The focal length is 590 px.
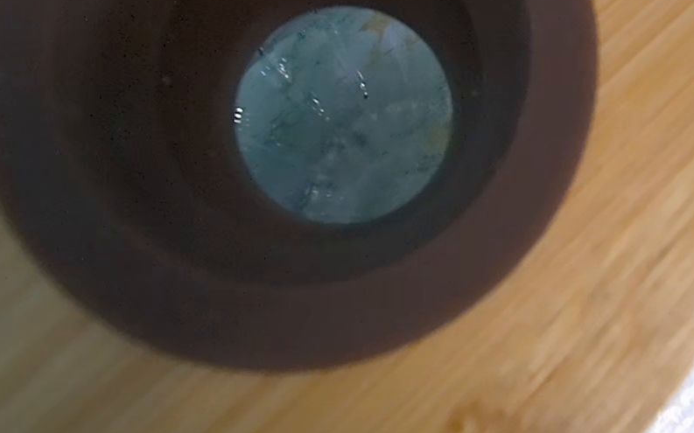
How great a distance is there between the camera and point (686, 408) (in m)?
0.148

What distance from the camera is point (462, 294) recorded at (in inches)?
2.24

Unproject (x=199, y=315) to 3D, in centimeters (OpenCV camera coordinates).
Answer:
(-1.2, 0.8, 6.0)

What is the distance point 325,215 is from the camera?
0.171 metres

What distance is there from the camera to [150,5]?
7.5cm

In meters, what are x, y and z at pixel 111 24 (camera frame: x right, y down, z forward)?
(-0.023, -0.019, 0.071)

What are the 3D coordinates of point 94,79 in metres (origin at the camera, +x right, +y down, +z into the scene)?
(-0.024, -0.014, 0.070)

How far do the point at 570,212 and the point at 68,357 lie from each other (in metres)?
0.047

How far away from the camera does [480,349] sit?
0.056 m

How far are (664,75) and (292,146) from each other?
0.127 meters

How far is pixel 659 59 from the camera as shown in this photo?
57mm

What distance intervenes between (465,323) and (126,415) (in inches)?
1.20

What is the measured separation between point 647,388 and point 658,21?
37 mm

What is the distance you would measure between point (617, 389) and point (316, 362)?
0.095 ft

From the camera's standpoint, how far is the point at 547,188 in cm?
5.7

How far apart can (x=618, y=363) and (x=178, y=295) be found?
0.138 feet

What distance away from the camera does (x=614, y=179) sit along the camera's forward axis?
2.22 inches

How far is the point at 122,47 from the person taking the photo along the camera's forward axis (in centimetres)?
7.3
